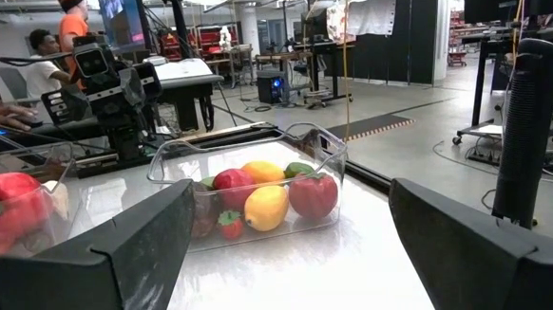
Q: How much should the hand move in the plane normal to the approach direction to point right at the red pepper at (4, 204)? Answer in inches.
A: 12.1in to the left, then 5.2in down
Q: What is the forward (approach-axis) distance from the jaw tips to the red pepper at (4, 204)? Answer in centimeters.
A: 20.3cm
